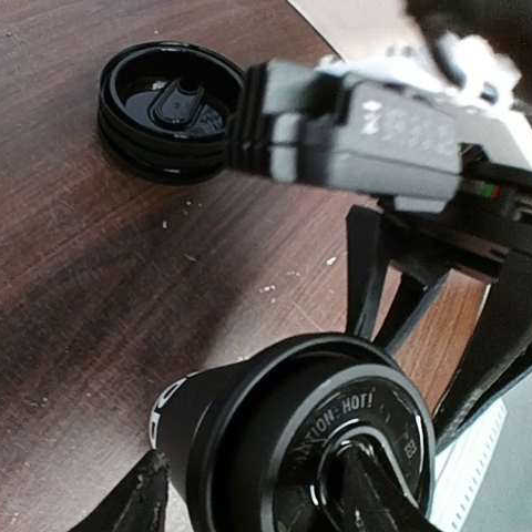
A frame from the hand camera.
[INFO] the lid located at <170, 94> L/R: left
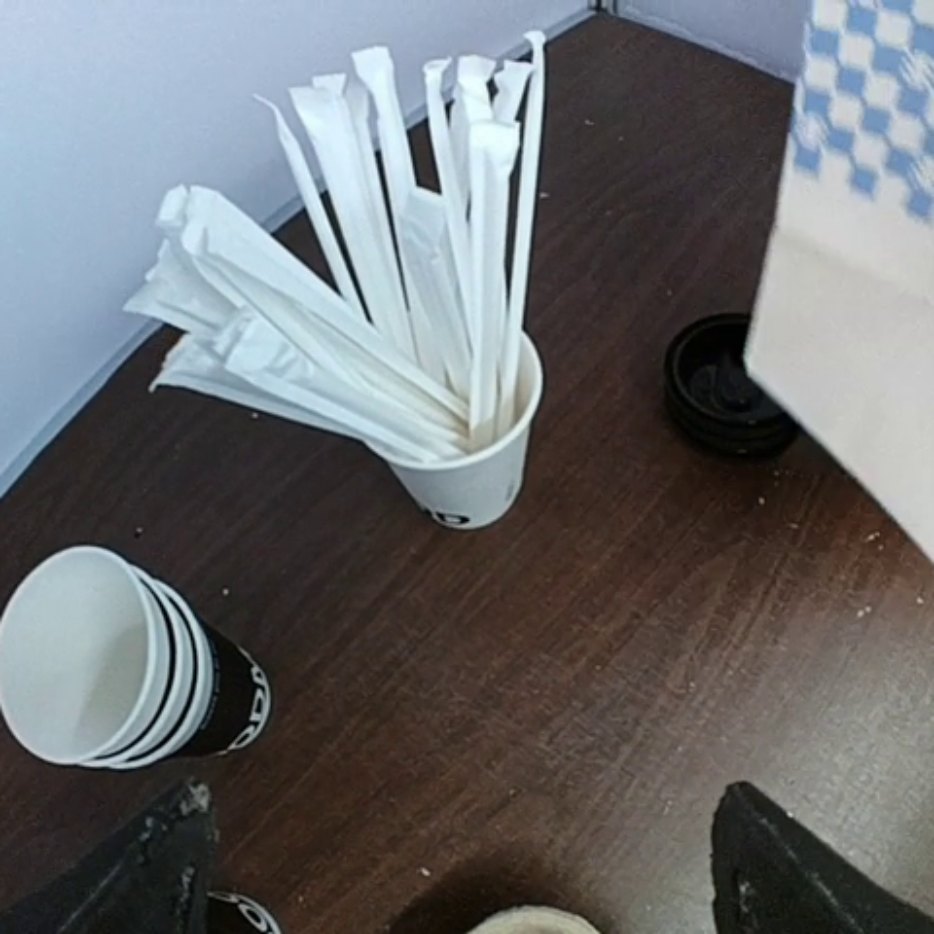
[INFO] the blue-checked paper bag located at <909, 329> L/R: right
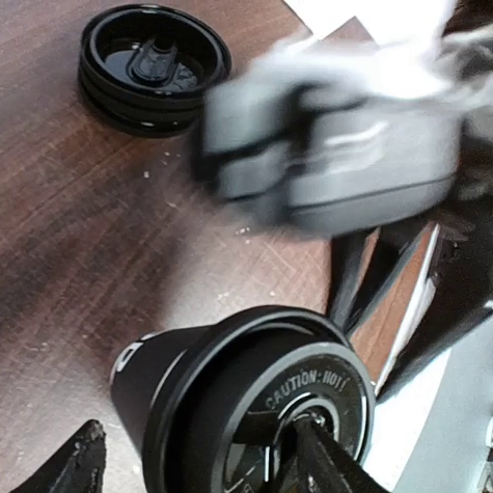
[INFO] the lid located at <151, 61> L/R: left
